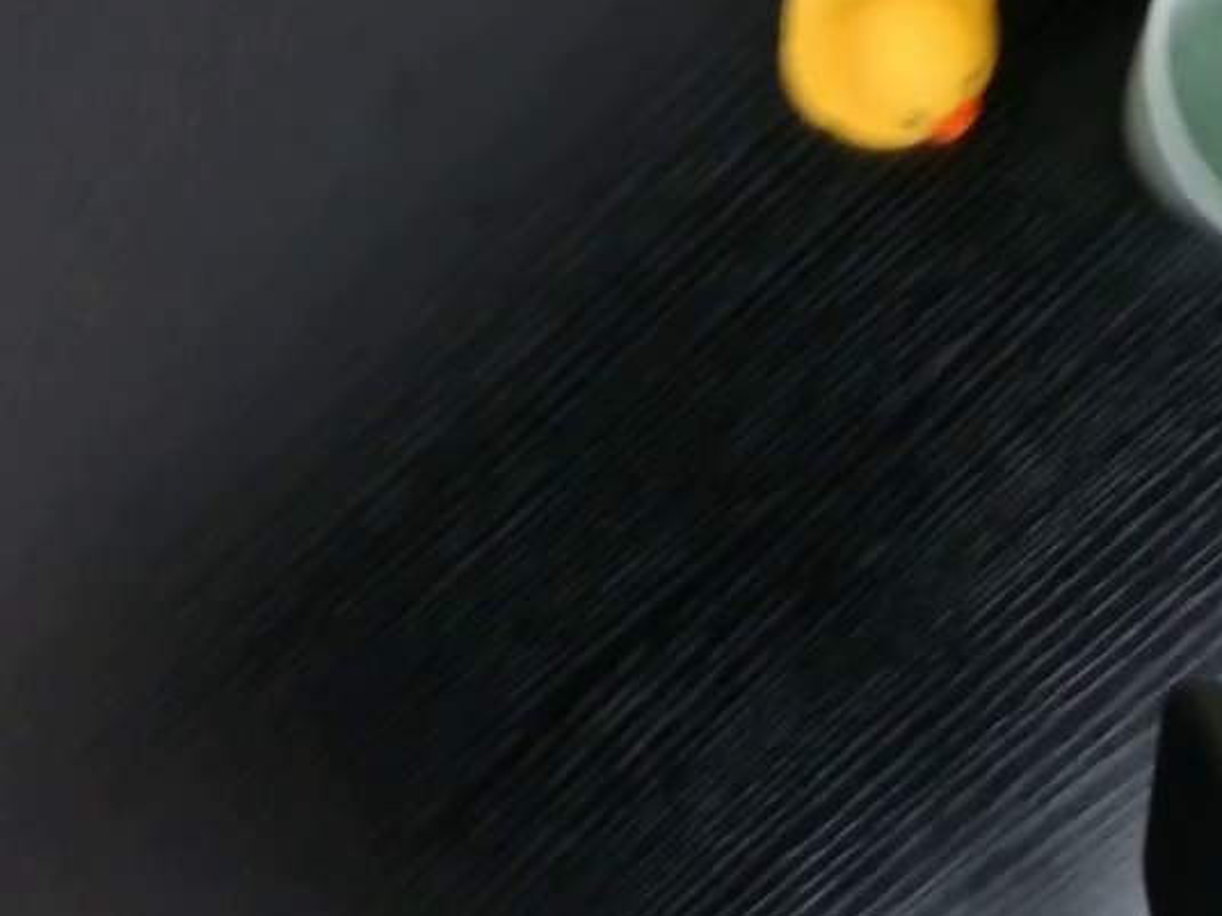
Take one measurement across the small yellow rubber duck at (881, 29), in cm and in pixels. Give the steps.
Physical span ≈ 4.8 cm
Opposite edges: (782, 29), (997, 29)
Span in the image = 997 - 782 = 215 px
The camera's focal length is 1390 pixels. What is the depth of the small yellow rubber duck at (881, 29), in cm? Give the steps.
Distance = focal length · physical span / span in the image = 1390 · 4.8 / 215 = 31.0 cm
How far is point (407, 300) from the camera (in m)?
0.340
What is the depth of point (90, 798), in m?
0.353
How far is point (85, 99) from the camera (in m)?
0.347
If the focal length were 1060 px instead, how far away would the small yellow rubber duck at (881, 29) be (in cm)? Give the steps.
Distance = focal length · physical span / span in the image = 1060 · 4.8 / 215 = 23.7 cm
